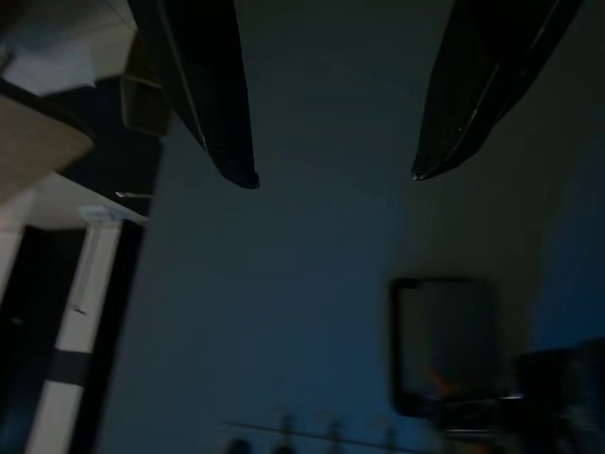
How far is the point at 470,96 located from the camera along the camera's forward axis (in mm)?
76

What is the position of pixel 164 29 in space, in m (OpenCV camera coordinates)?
(-0.023, -0.032, 0.064)

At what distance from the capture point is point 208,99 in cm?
7.3

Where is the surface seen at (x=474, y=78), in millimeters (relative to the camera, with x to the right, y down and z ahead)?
(33, -28, 74)

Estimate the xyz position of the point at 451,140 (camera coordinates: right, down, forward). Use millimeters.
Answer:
(33, -18, 85)

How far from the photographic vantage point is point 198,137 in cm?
8.3

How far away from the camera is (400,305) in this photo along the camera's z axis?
386mm

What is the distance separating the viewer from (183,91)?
0.072 metres

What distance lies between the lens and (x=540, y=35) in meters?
0.067

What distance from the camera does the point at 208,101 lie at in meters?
0.073

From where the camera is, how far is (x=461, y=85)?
7.8 cm

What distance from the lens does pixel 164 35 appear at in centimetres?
6.4
